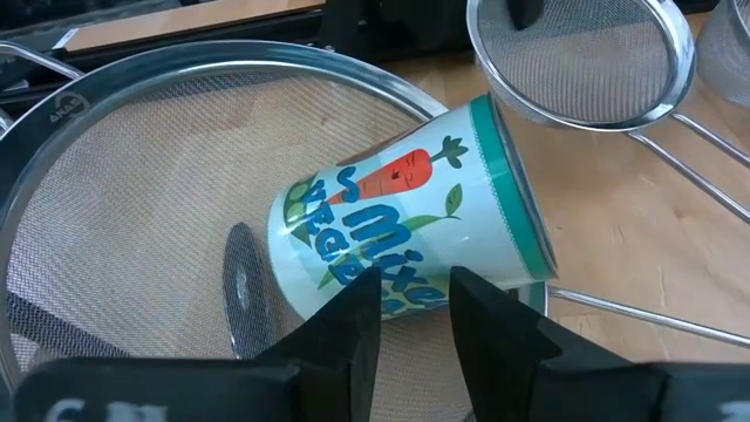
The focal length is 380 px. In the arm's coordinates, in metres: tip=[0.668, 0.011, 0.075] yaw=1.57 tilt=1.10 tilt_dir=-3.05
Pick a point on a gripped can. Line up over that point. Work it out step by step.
Gripped can: pixel (420, 209)
Where the gripper would land: (428, 355)
Offset right in the picture ≈ 0.005 m (measured parallel to the ground, though from here the point appears left of the landing spot)
Offset up in the picture ≈ 0.018 m
Picture right, in the arm's axes = (cos(yaw), sin(yaw)) = (cos(1.57), sin(1.57)) = (0.001, 1.000)
Picture up, in the arm's axes = (-sin(yaw), cos(yaw)) = (-1.000, 0.001)
Move = offset right · picture right + offset up · picture up = 0.005 · (0.001, 1.000) + 0.018 · (-1.000, 0.001) = (-0.018, 0.005) m
New position = tip + move = (0.668, 0.011) + (-0.018, 0.005) = (0.650, 0.016) m
Distance to move = √((-0.018)² + 0.005²) = 0.019 m
Lined up already (within 0.02 m)? 0.019 < 0.02, so yes
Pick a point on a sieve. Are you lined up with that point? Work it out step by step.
Sieve: pixel (592, 70)
Where the gripper would land: (428, 355)
Offset right in the picture ≈ 0.100 m
Offset up in the picture ≈ 0.127 m
Picture right, in the arm's axes = (cos(yaw), sin(yaw)) = (cos(1.57), sin(1.57)) = (0.001, 1.000)
Picture up, in the arm's axes = (-sin(yaw), cos(yaw)) = (-1.000, 0.001)
Move = offset right · picture right + offset up · picture up = 0.100 · (0.001, 1.000) + 0.127 · (-1.000, 0.001) = (-0.127, 0.100) m
New position = tip + move = (0.668, 0.011) + (-0.127, 0.100) = (0.541, 0.111) m
Distance to move = √((-0.127)² + 0.100²) = 0.162 m
Lined up (within 0.02 m)? 0.162 ≥ 0.02, so no
